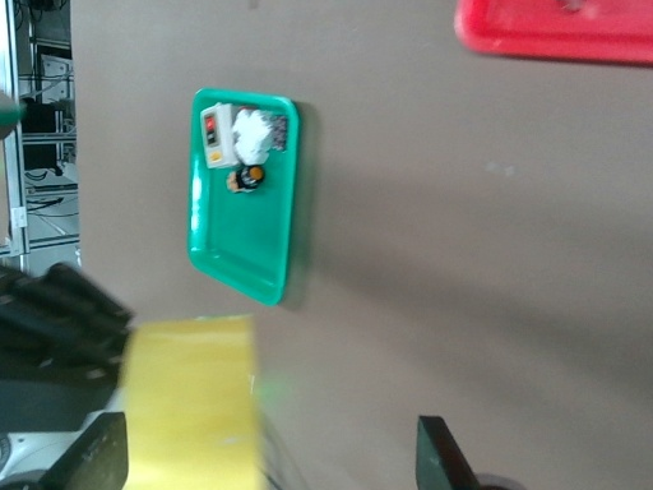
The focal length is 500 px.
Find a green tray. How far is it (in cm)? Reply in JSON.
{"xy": [236, 231], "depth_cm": 89.1}
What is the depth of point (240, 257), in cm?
89.3
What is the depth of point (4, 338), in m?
0.23
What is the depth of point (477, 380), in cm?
61.1
